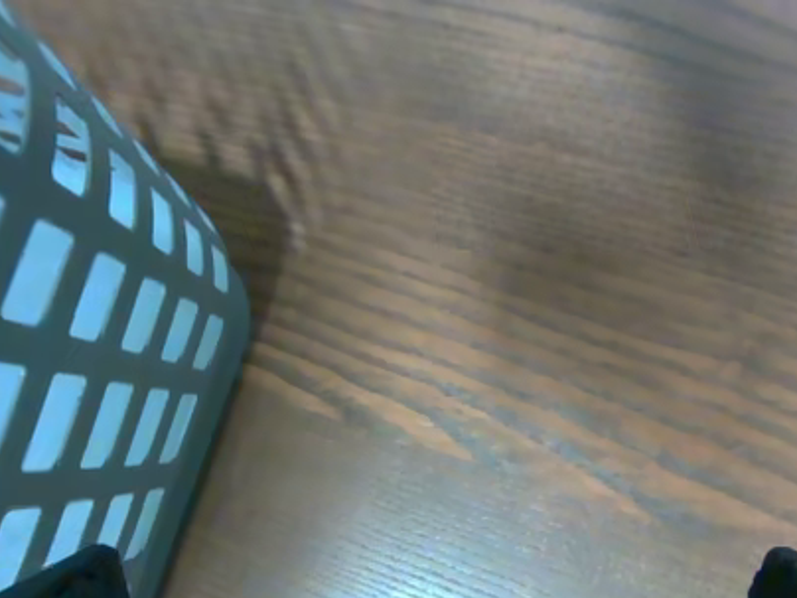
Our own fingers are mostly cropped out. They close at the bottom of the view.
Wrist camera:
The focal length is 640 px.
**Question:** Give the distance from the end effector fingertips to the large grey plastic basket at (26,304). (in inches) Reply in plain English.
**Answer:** Straight-line range from the fingertips to the large grey plastic basket: 4.6 inches.

